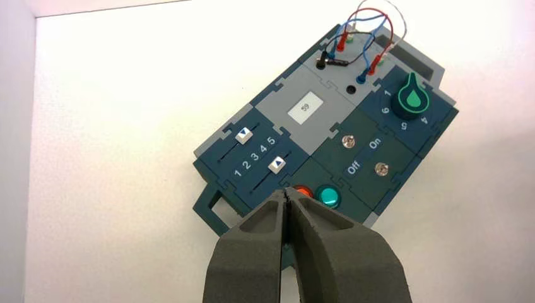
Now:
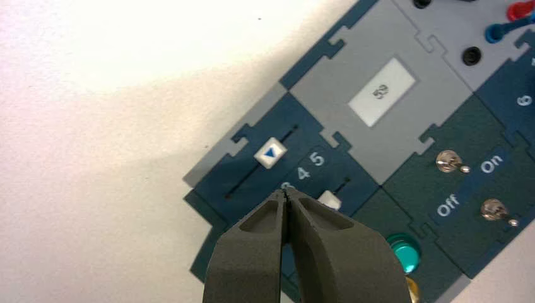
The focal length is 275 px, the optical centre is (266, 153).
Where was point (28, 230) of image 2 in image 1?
[75, 217]
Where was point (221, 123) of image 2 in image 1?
hidden
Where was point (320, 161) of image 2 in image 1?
[273, 141]
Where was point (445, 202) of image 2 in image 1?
[352, 165]
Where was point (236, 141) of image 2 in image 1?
[225, 132]
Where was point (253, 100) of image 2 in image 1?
hidden
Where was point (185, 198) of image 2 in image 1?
[193, 163]
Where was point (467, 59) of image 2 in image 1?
[349, 91]
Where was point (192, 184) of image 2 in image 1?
[197, 155]
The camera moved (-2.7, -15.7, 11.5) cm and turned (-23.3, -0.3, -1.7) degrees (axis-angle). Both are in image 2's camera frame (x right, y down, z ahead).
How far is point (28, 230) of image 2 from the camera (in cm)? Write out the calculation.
In image 1: (75, 217)
Lens distortion: small
With the camera's turn undone = (75, 217) rotated by (23.3, 0.3, 1.7) degrees = (78, 98)
Parallax in y = 98 - 230 = -132 px
Pixels from centre = 98 - 153 = -55 px
Depth = (focal length · move down - pixels from centre · move ahead) / parallax = (275 · (-15.7) - (-55) · 11.5) / (-132) = (-4317.5 - (-632.5)) / (-132) = -3685 / (-132) = 27.9 cm
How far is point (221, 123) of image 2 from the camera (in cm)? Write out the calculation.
In image 1: hidden, so can't triangulate
Depth ≈ 28.2 cm
